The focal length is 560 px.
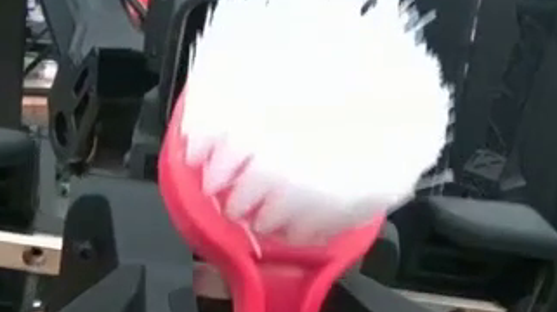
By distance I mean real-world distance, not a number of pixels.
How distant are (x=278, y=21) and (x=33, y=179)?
97mm

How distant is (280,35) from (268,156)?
20 mm

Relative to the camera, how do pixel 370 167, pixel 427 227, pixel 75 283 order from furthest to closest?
pixel 427 227
pixel 75 283
pixel 370 167

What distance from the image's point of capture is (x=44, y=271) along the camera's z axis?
15.3 centimetres

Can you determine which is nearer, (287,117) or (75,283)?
(287,117)

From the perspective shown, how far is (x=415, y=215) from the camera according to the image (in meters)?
0.181

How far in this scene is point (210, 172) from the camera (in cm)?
8.7

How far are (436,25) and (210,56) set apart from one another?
2.818 meters

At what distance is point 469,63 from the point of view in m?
2.625

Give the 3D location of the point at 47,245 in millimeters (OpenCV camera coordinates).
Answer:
(-65, 25, 151)

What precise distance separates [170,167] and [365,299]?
0.037m

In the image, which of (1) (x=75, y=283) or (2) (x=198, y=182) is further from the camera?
(1) (x=75, y=283)

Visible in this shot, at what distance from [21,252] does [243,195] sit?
0.316ft

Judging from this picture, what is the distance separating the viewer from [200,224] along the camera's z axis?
8.9 cm

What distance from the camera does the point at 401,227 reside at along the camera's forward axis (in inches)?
7.22

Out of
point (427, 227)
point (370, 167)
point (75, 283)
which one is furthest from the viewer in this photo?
point (427, 227)

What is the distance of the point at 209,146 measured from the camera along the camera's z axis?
0.087m

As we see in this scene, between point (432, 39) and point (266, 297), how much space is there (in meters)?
2.828

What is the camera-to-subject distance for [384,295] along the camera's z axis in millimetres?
91

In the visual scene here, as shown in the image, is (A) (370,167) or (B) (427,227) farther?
(B) (427,227)

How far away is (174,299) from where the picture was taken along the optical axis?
0.111 metres

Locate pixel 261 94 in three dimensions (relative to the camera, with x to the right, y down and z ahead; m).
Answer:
(-0.003, -0.009, 0.084)

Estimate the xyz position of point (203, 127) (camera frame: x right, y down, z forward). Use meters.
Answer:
(-0.012, -0.004, 0.086)
